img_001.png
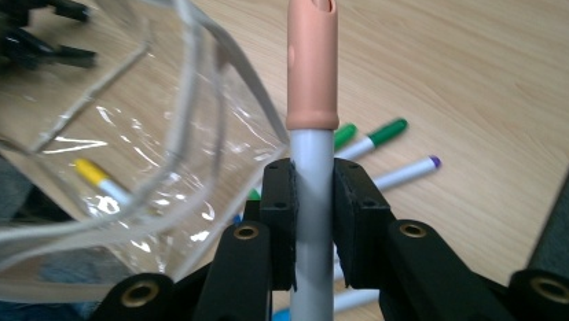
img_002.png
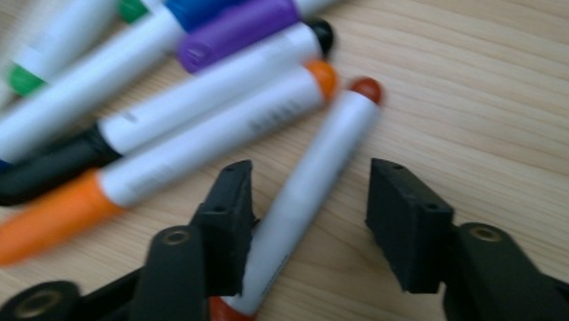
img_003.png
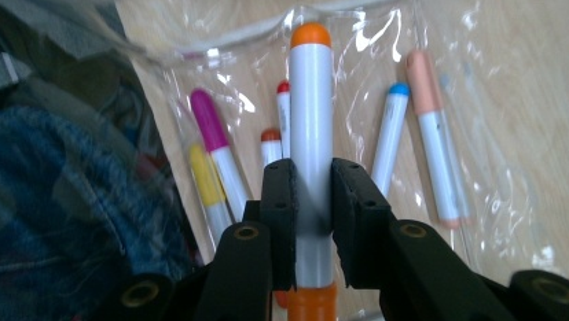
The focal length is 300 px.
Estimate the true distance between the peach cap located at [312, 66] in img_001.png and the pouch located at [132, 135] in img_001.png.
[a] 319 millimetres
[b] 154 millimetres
[a] 319 millimetres
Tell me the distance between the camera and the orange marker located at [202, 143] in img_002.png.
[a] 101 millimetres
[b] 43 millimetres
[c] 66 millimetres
[a] 101 millimetres
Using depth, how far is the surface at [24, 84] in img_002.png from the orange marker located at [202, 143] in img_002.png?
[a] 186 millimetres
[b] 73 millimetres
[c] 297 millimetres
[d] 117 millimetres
[b] 73 millimetres
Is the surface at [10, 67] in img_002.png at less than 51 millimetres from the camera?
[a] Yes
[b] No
[b] No
